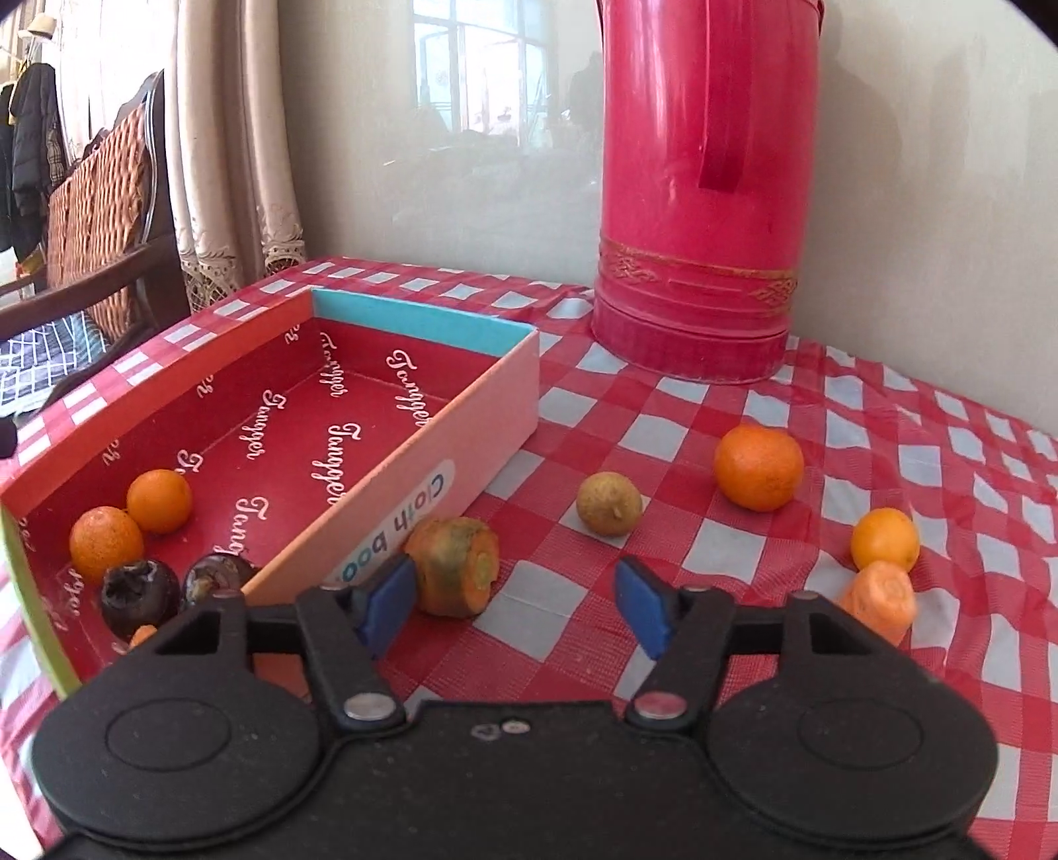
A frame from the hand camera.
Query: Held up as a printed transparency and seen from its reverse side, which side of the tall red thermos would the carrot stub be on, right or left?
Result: right
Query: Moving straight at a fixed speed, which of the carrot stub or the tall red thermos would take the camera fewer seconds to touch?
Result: the carrot stub
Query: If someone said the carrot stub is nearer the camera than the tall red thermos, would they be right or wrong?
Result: right
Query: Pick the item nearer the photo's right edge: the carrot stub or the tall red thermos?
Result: the tall red thermos
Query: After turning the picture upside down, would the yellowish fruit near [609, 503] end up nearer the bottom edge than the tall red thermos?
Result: no
